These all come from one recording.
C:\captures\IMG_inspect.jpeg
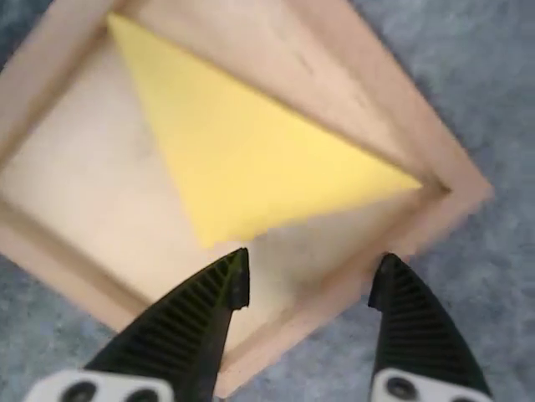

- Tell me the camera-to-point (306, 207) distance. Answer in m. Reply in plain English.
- 0.120m, roughly.
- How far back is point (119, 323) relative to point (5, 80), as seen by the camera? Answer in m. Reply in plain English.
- About 0.031m.
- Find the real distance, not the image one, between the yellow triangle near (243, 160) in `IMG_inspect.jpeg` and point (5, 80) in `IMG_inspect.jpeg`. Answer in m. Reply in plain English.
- It comes to 0.065m.
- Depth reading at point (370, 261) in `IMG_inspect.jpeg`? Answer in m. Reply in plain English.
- It's 0.125m away.
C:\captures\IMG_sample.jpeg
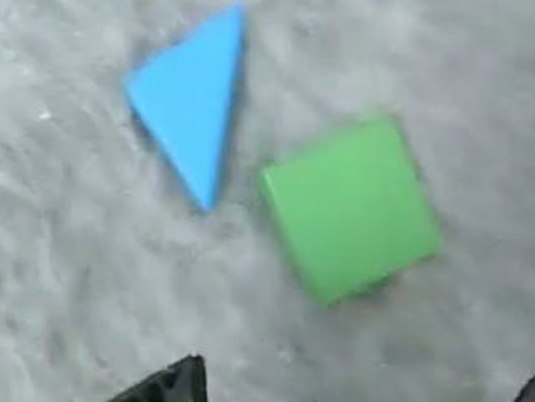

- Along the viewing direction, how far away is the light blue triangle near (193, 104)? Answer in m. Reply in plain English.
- The depth is 0.175m.
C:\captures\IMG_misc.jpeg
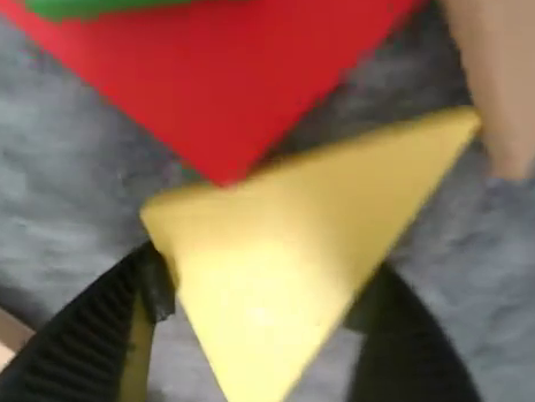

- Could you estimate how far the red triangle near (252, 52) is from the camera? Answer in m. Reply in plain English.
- Somewhere near 0.093m.
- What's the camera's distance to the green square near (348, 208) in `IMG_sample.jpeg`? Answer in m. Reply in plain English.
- Roughly 0.180m.
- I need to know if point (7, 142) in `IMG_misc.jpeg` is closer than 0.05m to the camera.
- No
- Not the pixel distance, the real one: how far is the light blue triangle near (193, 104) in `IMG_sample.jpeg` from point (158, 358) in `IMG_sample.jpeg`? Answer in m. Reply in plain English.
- 0.061m
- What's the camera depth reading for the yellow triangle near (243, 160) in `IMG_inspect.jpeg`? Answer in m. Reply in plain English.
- I'd estimate 0.111m.
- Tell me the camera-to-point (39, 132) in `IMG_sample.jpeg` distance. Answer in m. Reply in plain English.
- That's 0.175m.
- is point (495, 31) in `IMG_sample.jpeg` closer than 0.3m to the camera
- Yes
